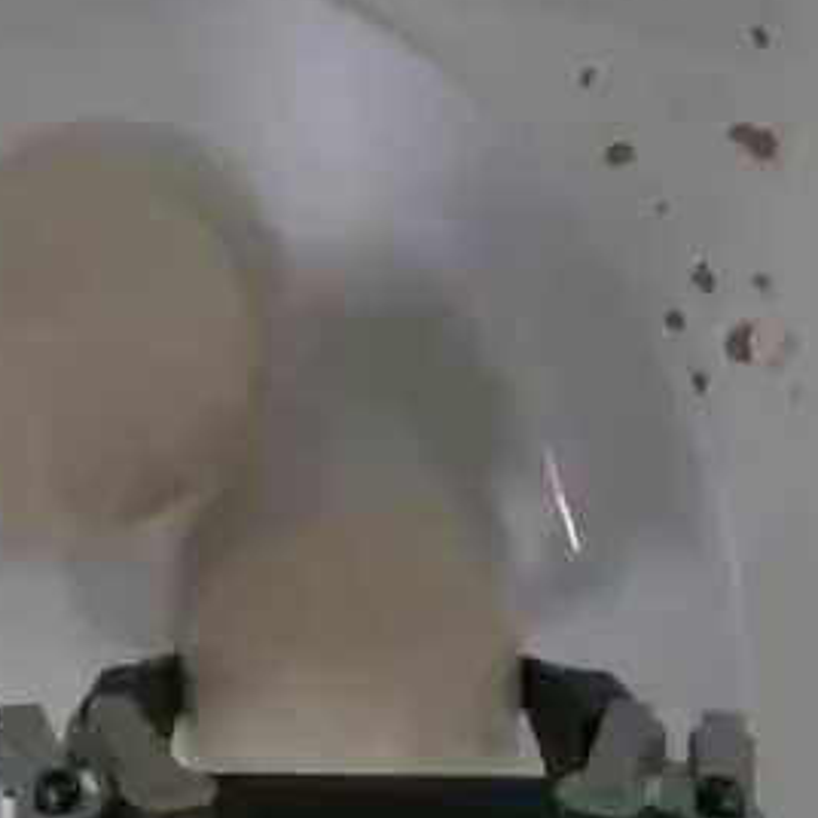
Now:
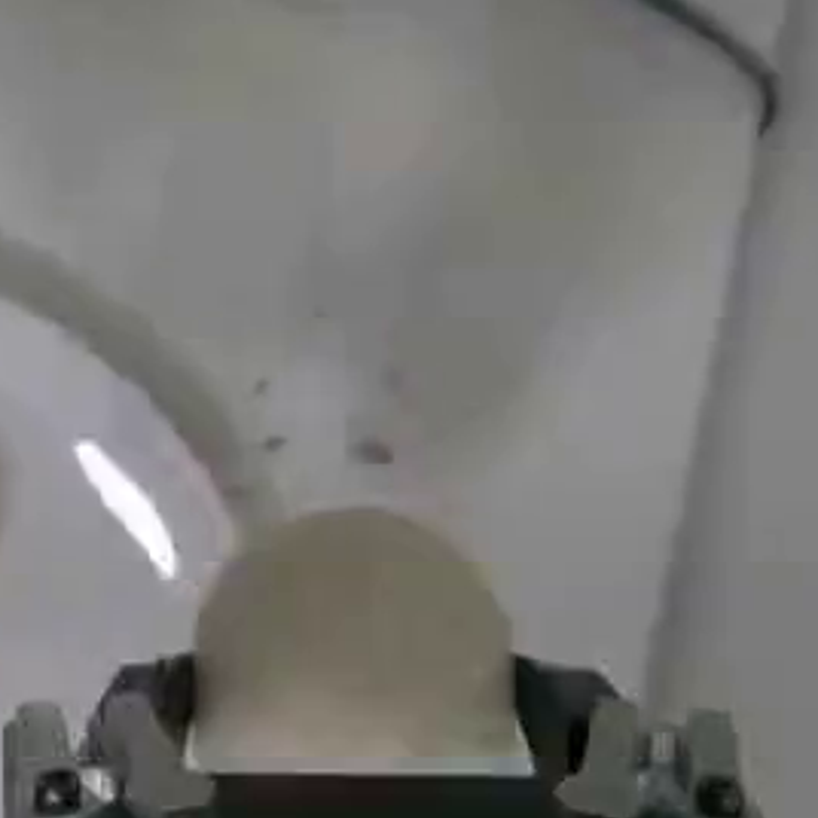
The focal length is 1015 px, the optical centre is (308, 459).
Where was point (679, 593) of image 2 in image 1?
out of view
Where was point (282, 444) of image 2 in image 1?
[633, 166]
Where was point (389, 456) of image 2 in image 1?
[778, 163]
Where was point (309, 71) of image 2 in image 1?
out of view
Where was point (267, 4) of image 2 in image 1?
out of view
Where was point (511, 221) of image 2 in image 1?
out of view
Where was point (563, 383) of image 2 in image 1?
out of view
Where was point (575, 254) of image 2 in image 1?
out of view
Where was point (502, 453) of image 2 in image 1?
out of view
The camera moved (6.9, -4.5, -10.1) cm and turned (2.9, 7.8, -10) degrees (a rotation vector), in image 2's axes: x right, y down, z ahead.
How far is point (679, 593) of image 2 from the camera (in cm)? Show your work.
Match in image 1: out of view, so can't triangulate
Estimated depth ~ 43.6 cm
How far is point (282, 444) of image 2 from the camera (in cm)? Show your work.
Match in image 1: (633, 166)
Lens distortion: small
Corrected for the turn = (633, 166) rotated by (-2.9, -7.8, 10) degrees = (523, 276)
Parallax in x = 523 - 282 = 241 px
Pixels from centre = 523 - 308 = 215 px
Depth = (focal length * move right - pixels from centre * move ahead) / parallax = (1015 * 6.9 - 215 * (-10.1)) / 241 = (7003.5 - (-2171.5)) / 241 = 9175 / 241 = 38.1 cm
